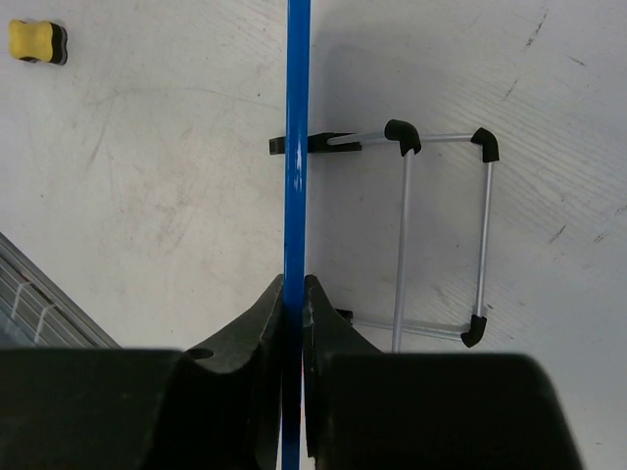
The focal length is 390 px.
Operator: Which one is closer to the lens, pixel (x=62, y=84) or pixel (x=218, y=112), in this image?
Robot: pixel (x=218, y=112)
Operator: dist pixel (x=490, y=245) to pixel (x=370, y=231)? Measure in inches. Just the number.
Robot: 3.5
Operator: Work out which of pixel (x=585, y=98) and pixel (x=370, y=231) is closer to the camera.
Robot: pixel (x=585, y=98)
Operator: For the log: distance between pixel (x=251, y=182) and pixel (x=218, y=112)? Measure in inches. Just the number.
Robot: 2.8
